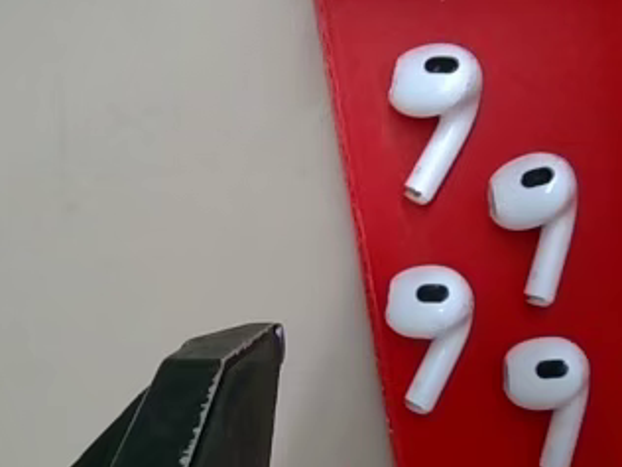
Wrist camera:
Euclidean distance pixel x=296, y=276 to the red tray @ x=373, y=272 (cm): 1.6
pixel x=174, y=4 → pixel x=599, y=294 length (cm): 10.7
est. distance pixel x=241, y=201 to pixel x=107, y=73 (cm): 3.8
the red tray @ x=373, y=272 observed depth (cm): 16.4
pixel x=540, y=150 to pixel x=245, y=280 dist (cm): 6.8
